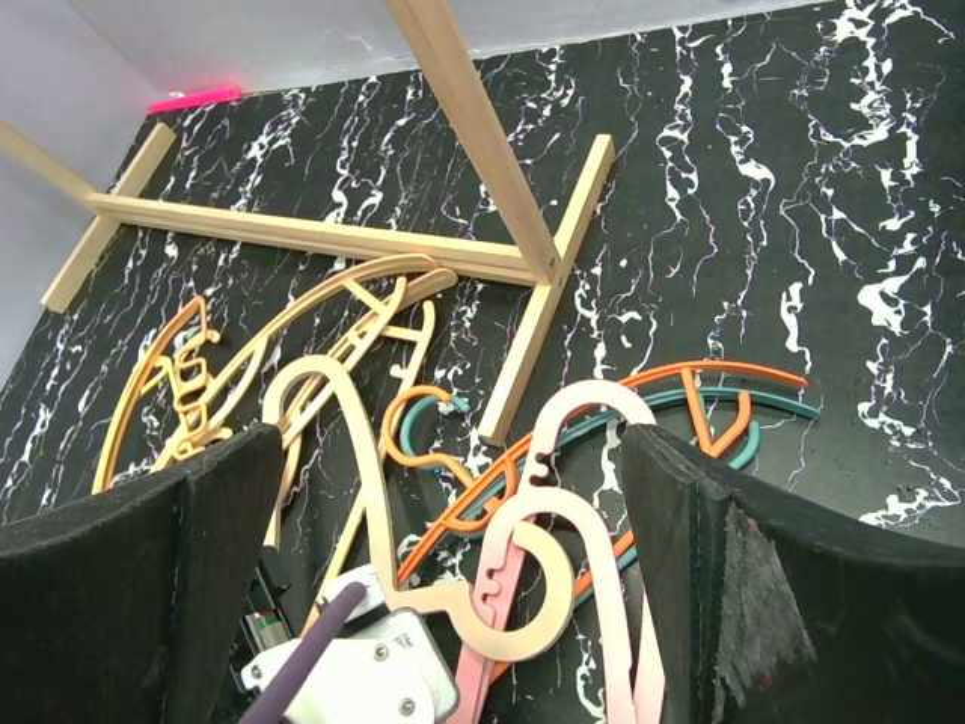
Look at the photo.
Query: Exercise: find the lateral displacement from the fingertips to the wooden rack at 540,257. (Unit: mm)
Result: Right by 52 mm.
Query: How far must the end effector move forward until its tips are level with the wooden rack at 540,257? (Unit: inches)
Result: 10 in.
